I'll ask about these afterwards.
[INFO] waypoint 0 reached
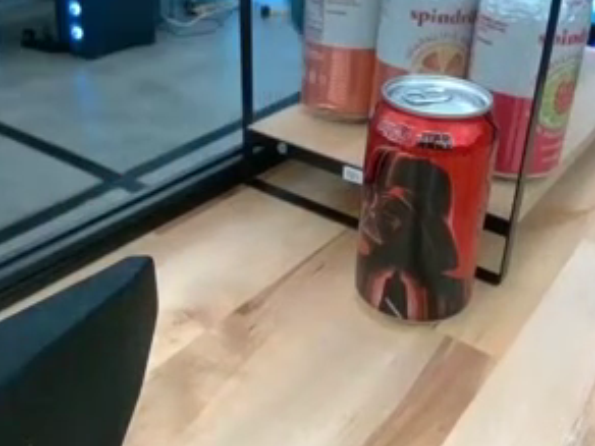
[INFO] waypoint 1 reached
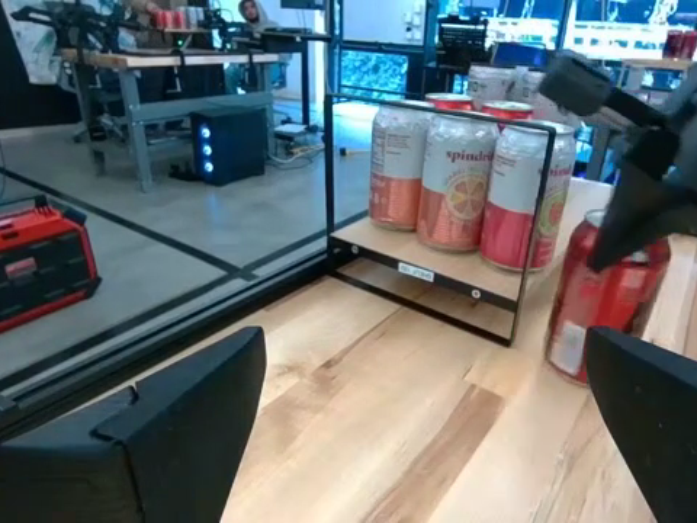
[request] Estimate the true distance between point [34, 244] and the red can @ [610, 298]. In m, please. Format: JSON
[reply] {"answer_m": 1.904}
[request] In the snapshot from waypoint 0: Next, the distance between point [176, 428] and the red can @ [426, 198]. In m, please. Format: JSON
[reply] {"answer_m": 0.150}
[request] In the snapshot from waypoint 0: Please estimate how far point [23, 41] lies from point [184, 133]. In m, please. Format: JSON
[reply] {"answer_m": 1.424}
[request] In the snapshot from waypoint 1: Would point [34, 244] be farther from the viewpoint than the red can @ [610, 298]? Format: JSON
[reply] {"answer": true}
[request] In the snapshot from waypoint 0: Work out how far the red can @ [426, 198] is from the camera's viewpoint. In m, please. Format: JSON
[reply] {"answer_m": 0.311}
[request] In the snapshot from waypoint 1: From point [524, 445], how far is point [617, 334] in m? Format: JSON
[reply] {"answer_m": 0.213}
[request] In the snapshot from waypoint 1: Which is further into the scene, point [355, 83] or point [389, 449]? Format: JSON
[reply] {"answer": "point [355, 83]"}
